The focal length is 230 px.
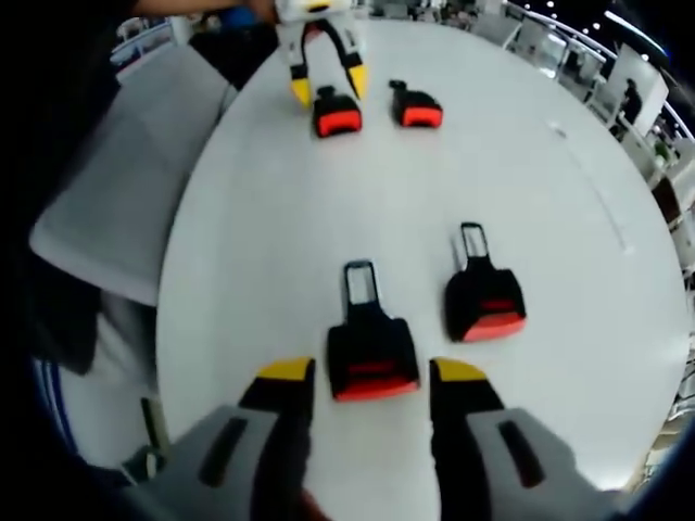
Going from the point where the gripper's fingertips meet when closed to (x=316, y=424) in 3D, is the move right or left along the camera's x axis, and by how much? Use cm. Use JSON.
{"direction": "left", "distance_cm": 3.1}

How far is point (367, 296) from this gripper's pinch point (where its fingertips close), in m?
0.05

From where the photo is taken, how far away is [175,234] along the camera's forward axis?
0.619 feet

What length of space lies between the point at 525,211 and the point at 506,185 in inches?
1.40

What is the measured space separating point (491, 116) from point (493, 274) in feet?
0.96

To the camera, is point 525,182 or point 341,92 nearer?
point 525,182

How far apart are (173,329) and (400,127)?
0.32m

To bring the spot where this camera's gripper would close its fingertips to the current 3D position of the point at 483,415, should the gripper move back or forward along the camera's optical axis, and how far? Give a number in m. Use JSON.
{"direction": "back", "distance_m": 0.070}

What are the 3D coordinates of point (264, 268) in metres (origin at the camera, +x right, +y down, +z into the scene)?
(-0.073, 0.004, 0.170)

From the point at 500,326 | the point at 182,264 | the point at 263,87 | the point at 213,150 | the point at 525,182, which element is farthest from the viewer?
the point at 263,87

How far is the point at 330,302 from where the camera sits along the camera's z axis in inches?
6.24

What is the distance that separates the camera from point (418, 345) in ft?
0.47

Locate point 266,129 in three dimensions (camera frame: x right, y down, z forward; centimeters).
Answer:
(-12.0, -17.6, 24.8)

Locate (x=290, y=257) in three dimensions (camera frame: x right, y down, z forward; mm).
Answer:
(-52, -5, 173)

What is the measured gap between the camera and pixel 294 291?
0.16 meters

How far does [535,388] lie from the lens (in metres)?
0.12

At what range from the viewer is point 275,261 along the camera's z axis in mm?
172

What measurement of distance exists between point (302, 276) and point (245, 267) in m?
0.05

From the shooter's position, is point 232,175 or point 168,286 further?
point 232,175

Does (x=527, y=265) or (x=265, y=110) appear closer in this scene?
(x=527, y=265)

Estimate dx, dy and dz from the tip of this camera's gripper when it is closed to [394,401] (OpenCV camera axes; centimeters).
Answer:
(2.0, 2.8, 0.5)

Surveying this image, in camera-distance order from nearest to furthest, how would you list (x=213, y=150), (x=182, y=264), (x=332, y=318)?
(x=332, y=318) → (x=182, y=264) → (x=213, y=150)

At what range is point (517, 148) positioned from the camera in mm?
230

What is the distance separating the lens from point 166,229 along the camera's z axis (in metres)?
0.21

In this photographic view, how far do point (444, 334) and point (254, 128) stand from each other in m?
0.33

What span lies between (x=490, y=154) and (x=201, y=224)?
0.33m

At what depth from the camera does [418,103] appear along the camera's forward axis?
206 millimetres
